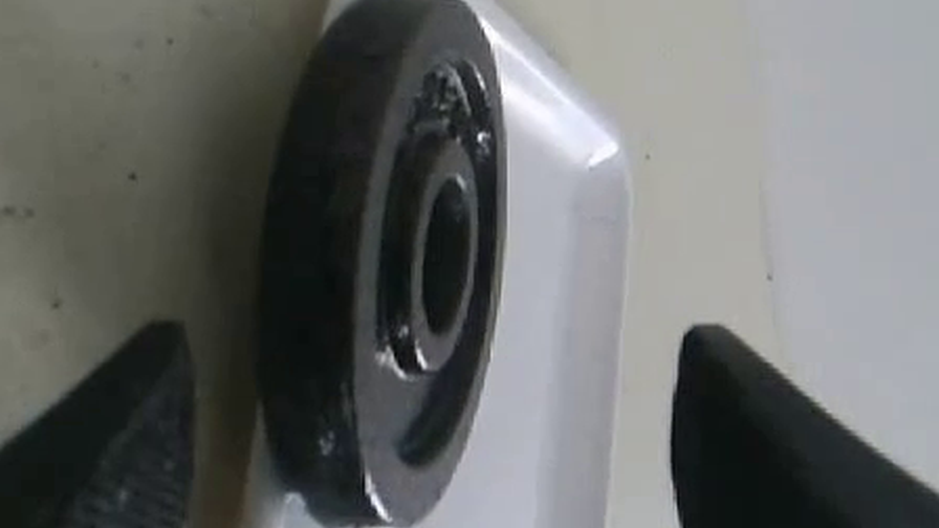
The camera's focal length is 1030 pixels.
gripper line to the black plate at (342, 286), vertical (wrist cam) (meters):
0.002 up
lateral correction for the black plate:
left
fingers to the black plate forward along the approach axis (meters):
0.020
